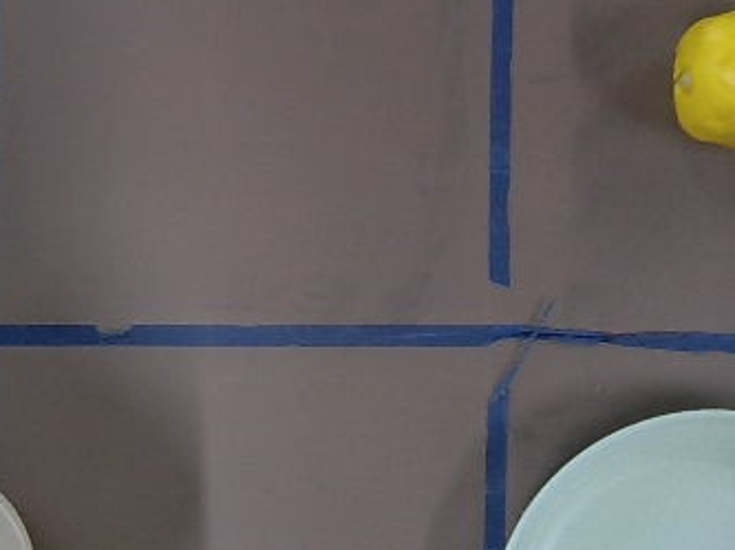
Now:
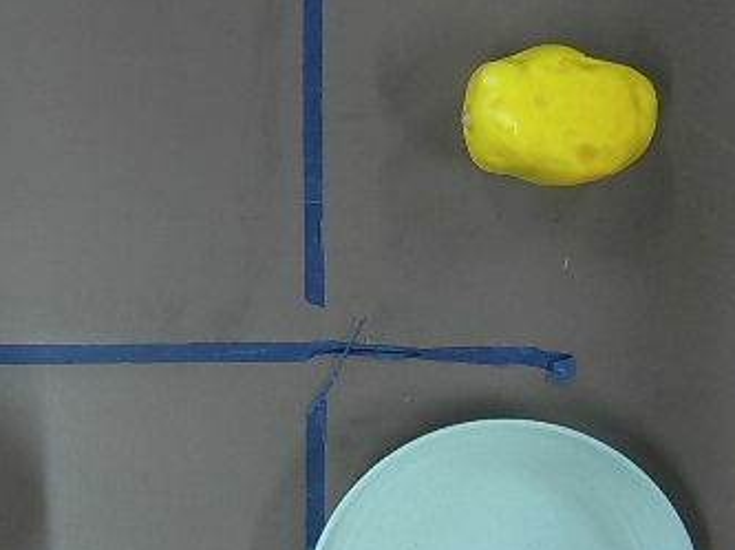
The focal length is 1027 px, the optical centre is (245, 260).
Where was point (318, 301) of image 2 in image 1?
[503, 281]
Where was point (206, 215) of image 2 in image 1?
[382, 185]
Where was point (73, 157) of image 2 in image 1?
[239, 121]
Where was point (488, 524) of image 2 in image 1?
[689, 525]
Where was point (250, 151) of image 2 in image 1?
[432, 116]
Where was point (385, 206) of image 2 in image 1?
[578, 177]
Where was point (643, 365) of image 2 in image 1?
out of view
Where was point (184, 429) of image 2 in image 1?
[355, 418]
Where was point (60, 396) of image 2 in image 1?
[221, 381]
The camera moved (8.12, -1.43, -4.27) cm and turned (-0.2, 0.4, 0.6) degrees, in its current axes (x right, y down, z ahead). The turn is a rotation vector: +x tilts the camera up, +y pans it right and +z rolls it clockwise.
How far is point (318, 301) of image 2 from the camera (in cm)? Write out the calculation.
In image 1: (503, 281)
Lens distortion: small
With the camera's turn undone = (503, 281) rotated by (0.2, -0.4, -0.6) degrees = (496, 275)
Disparity in x = 496 - 318 = 178 px
Pixels from centre = 496 - 245 = 251 px
Depth = (focal length × move right - pixels from centre × move ahead) / disparity = (1027 × 8.12 - 251 × (-4.27)) / 178 = (8339.24 - (-1071.77)) / 178 = 9411.01 / 178 = 52.9 cm
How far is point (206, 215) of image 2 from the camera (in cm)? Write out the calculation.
In image 1: (382, 185)
Lens distortion: small
With the camera's turn undone = (382, 185) rotated by (0.2, -0.4, -0.6) degrees = (374, 180)
Disparity in x = 374 - 206 = 168 px
Pixels from centre = 374 - 245 = 129 px
Depth = (focal length × move right - pixels from centre × move ahead) / disparity = (1027 × 8.12 - 129 × (-4.27)) / 168 = (8339.24 - (-550.83)) / 168 = 8890.07 / 168 = 52.9 cm
